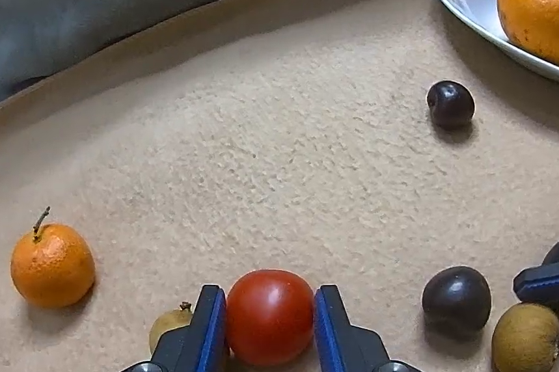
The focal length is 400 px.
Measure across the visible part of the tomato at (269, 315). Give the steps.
Real span ≈ 3.1 cm
Opposite edges: (268, 367), (271, 269)
Span in pixels = sqrt((271 - 268)^2 + (367 - 269)^2) = 98 px
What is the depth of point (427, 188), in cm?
15.5
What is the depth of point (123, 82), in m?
0.225
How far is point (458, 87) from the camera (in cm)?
16.3
